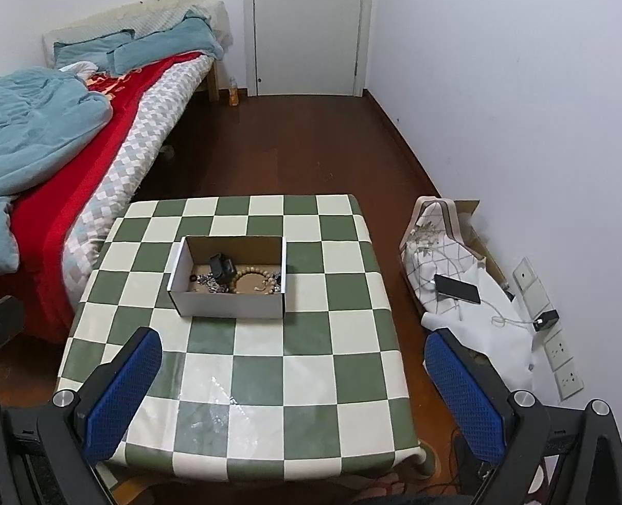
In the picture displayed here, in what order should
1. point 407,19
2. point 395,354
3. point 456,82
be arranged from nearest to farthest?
point 395,354 → point 456,82 → point 407,19

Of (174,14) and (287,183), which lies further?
(174,14)

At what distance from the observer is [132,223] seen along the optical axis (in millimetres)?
646

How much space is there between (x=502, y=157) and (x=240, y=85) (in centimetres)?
207.2

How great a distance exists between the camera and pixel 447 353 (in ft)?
0.314

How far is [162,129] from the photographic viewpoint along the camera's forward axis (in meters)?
1.028

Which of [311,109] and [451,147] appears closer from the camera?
[451,147]

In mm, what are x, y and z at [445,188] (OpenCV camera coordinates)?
(614, -281, 1330)

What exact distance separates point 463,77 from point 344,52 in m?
1.432

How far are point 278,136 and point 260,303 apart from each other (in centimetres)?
159.4

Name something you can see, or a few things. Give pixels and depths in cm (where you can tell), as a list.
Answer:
- black band [220, 267]
- white cardboard box [229, 305]: 47.5 cm
- wooden bead bracelet [249, 275]
- green-and-white checkered table [325, 353]: 47.6 cm
- phone [457, 289]: 86.8 cm

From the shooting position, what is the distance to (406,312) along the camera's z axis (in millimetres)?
1064

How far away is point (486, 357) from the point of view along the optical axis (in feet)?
2.162

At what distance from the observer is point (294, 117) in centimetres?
207.4

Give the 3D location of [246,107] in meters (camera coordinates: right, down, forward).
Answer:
(-0.474, -1.085, 2.173)

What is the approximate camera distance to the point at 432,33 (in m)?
1.176

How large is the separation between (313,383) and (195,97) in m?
2.516

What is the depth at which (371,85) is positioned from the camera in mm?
2233
